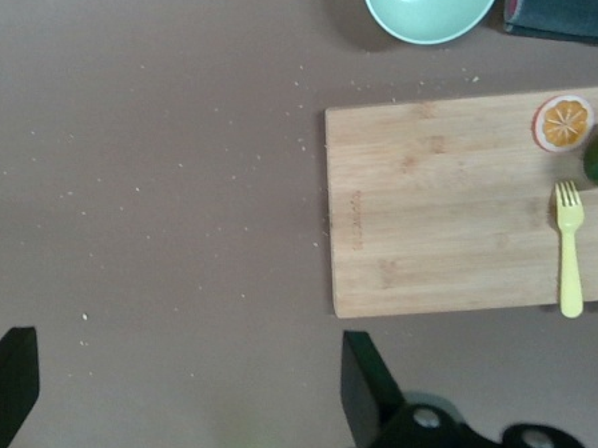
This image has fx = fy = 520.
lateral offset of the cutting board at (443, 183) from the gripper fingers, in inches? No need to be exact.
9 in to the right
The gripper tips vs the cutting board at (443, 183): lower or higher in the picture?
lower
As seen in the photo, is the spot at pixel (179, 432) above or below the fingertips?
below
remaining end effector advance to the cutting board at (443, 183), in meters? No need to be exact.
0.36 m
